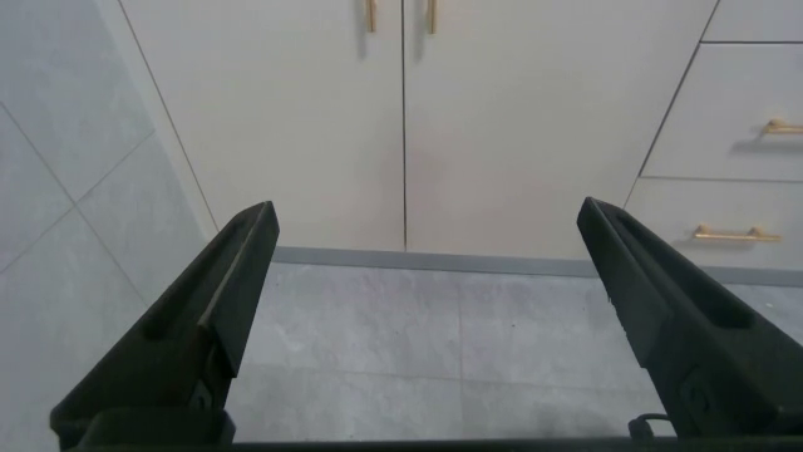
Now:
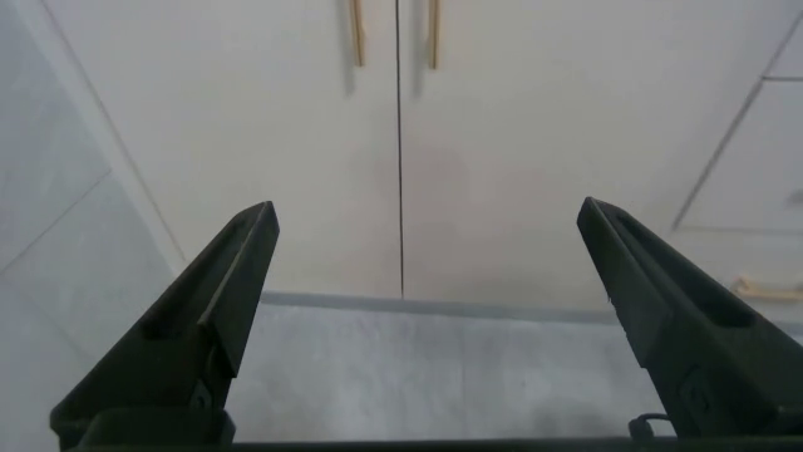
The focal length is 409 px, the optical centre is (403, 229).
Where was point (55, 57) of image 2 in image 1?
[116, 27]
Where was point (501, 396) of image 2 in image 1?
[493, 336]
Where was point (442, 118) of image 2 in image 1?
[439, 79]
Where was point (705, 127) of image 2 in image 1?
[658, 84]
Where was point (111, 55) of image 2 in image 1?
[163, 26]
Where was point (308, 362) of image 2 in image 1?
[320, 311]
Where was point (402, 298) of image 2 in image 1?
[404, 250]
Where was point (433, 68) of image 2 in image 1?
[432, 32]
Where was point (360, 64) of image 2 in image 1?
[372, 31]
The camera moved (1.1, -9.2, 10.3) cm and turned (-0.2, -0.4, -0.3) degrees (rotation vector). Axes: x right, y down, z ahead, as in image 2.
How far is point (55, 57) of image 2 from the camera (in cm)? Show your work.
In image 1: (116, 27)
Lens distortion: too large to triangulate
Depth: about 50.7 cm
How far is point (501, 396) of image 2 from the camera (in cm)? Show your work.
In image 1: (493, 336)
Lens distortion: small
Without the rotation = (493, 336) rotated by (0.2, 0.4, 0.3) degrees = (495, 335)
Shift in y = 335 - 396 = -61 px
Pixels from centre = 335 - 229 = 106 px
Depth = (focal length * move down - pixels from centre * move ahead) / shift = (409 * (-9.2) - 106 * 10.3) / (-61) = (-3762.8 - 1091.8) / (-61) = -4854.6 / (-61) = 79.6 cm
